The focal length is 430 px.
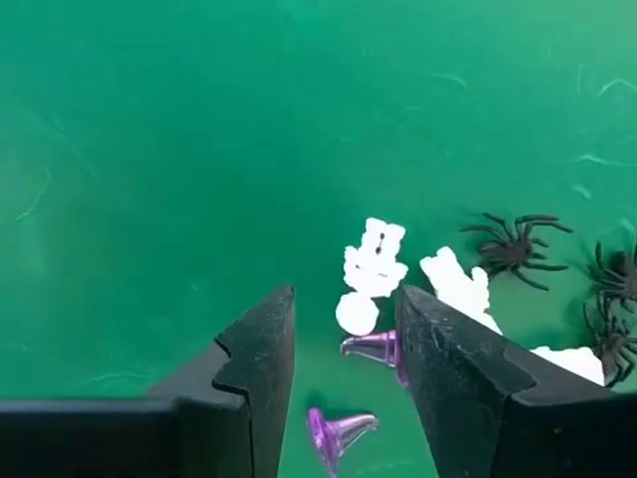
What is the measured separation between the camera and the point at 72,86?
0.406 ft

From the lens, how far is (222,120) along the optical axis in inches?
5.07

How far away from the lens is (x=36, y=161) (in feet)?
0.410

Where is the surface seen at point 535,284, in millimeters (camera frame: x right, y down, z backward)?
(72, 15, -142)

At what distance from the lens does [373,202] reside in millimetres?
136

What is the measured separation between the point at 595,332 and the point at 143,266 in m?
0.149

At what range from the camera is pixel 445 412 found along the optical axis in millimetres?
79

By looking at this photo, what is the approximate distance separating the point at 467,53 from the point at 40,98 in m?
0.128

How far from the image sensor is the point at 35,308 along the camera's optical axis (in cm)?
13.0

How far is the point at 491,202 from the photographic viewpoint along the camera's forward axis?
0.139 meters

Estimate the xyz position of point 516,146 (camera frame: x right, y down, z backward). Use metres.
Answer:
(0.063, -0.029, -0.137)

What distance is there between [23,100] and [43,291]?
5.6cm

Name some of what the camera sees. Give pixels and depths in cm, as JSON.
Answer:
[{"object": "white trinket", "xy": [368, 271], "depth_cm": 13.5}]

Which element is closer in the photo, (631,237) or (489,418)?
(489,418)

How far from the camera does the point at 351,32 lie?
12.9 cm

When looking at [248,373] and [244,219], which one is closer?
[248,373]
